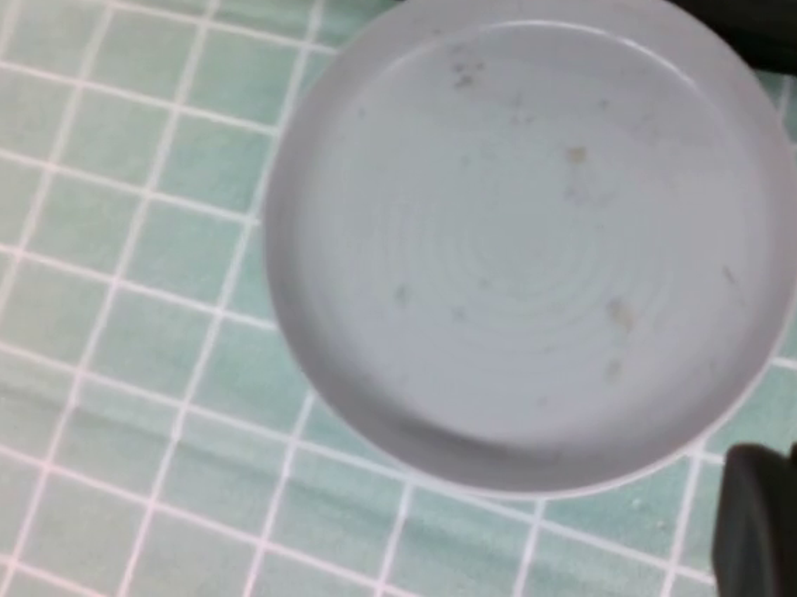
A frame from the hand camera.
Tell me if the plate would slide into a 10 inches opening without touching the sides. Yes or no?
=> yes
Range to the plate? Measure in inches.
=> 13.1 inches
